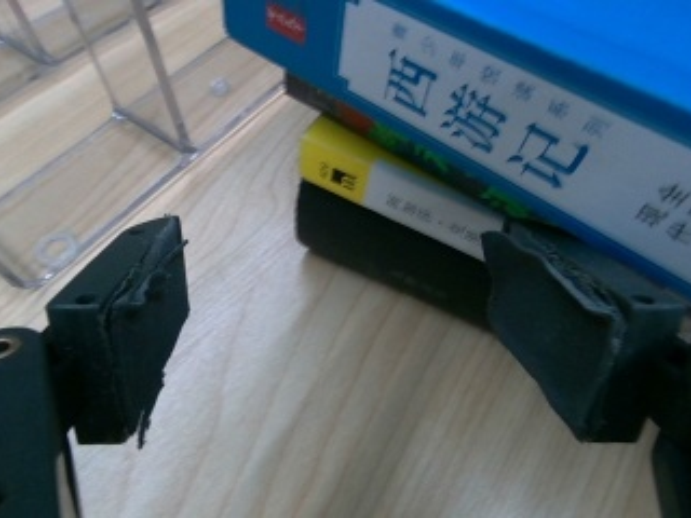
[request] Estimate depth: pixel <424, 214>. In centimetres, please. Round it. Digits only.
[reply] 12
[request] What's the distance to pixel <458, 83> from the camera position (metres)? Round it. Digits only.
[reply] 0.08
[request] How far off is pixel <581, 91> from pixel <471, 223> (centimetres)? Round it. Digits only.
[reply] 5
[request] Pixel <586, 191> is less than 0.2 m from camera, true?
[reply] yes
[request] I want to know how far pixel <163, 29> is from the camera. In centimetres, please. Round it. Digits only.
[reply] 24
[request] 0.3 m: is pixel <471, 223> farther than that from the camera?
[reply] no
